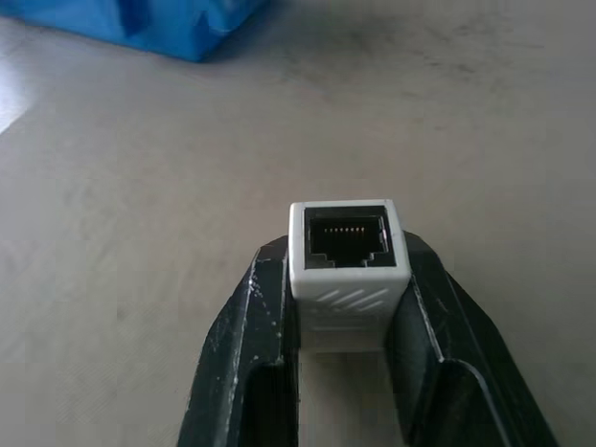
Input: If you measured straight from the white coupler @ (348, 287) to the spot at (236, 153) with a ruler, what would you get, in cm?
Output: Approx. 9 cm.
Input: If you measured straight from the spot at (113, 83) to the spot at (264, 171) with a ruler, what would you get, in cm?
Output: Approx. 9 cm.
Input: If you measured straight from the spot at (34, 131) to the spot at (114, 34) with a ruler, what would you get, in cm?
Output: Approx. 6 cm.
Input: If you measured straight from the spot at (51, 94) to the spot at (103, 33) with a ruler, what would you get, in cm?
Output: Approx. 4 cm.
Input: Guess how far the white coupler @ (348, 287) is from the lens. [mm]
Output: Approx. 69 mm.
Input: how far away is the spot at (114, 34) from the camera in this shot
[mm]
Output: Approx. 174 mm.
